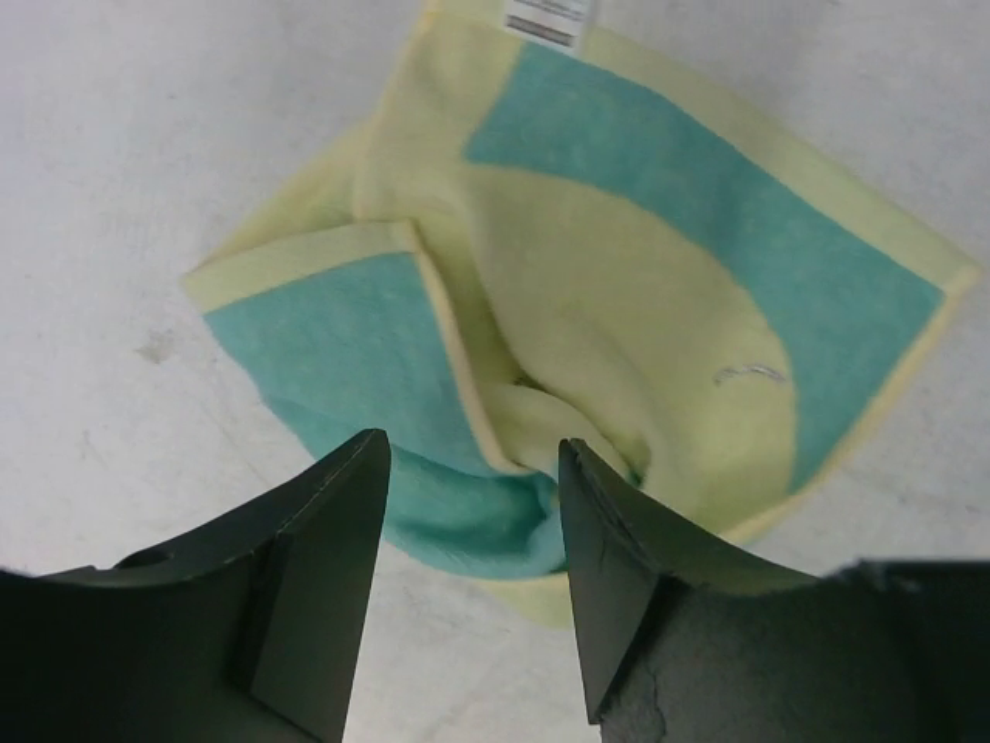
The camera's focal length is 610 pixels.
Question: How far left/right must the TCP travel to sit in line with the towel at (650,296)?
Answer: right 7 cm

